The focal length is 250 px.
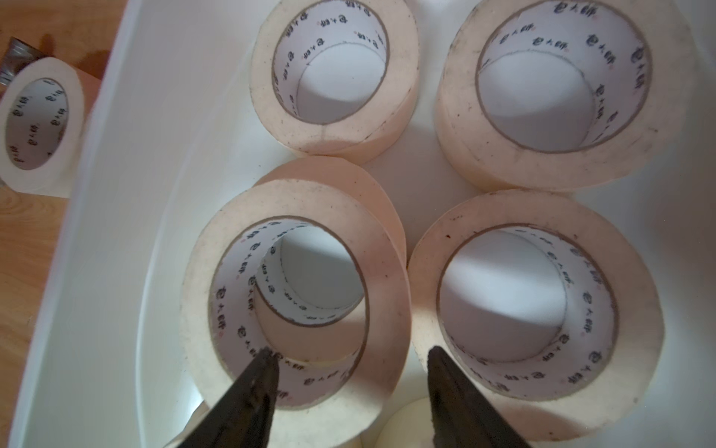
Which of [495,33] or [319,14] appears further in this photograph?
[319,14]

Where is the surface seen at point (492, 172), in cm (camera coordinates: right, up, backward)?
(7.8, 2.4, -13.8)

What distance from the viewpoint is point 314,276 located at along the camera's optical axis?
0.190m

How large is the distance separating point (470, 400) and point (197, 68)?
0.786 ft

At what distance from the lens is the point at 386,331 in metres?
0.105

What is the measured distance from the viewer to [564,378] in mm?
125

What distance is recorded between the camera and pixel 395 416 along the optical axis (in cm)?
16.4

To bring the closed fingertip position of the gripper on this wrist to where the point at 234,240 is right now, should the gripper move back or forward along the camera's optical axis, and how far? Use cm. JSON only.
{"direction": "forward", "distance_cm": 3.3}

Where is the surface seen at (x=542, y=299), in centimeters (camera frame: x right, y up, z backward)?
(11.9, -4.6, -15.4)

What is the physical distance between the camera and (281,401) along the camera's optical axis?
0.377 ft

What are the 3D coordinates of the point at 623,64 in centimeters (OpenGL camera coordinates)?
(15.0, 7.9, -13.7)

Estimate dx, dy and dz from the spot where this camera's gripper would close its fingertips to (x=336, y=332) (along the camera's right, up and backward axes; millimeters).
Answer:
(-9, -10, -50)

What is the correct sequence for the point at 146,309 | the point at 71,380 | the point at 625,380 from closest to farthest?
the point at 625,380
the point at 71,380
the point at 146,309

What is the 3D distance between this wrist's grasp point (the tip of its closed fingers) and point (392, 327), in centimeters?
2.1

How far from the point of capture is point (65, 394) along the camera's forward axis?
0.140 m

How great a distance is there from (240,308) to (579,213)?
0.618 feet

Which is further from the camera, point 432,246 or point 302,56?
point 302,56

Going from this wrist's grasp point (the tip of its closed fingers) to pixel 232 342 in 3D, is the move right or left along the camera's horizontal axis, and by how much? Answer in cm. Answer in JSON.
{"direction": "left", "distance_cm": 6.3}

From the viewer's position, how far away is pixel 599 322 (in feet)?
0.412

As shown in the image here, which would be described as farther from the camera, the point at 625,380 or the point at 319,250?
the point at 319,250

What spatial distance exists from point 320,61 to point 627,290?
0.772ft

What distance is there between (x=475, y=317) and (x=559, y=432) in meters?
0.059

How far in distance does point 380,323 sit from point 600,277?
111 millimetres

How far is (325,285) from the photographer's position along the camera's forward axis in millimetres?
187

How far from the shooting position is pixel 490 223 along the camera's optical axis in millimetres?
135

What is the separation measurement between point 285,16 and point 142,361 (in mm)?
248

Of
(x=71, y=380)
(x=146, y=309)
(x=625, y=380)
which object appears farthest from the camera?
(x=146, y=309)
